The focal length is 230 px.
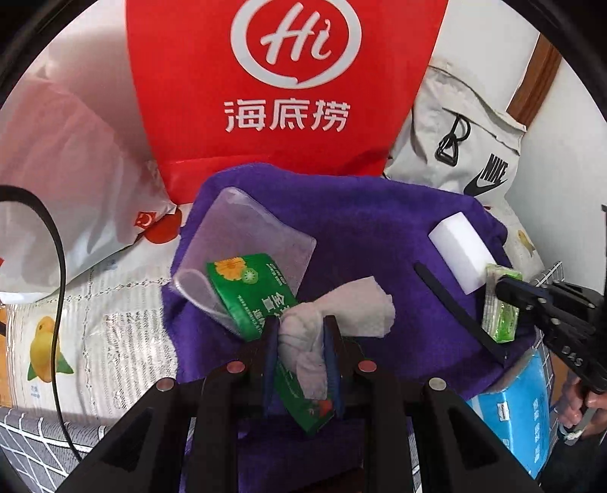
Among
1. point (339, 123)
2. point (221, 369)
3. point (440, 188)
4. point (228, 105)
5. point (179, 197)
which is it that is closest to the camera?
point (221, 369)

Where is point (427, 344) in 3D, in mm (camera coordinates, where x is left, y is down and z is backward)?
(-109, 68, -169)

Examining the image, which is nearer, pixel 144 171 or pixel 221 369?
pixel 221 369

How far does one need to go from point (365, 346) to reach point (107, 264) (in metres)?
0.234

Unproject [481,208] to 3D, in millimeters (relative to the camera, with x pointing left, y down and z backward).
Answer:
(-249, -75, -239)

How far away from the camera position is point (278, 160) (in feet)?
0.612

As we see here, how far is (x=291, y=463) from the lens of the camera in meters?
0.086

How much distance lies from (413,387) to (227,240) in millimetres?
139

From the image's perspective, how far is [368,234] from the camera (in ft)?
0.704

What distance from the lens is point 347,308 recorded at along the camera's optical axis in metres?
0.126

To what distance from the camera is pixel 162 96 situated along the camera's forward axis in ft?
0.357

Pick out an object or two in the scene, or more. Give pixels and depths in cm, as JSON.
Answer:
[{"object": "purple towel", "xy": [379, 235], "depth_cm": 21.7}, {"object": "crumpled tissue", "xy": [359, 308], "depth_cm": 12.7}]

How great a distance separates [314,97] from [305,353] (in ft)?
0.561

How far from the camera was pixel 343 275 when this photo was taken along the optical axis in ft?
0.620

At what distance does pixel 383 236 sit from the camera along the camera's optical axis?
8.56 inches

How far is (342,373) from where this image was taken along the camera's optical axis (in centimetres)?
7.5

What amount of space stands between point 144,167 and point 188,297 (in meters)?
0.155

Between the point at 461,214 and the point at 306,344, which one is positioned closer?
the point at 306,344
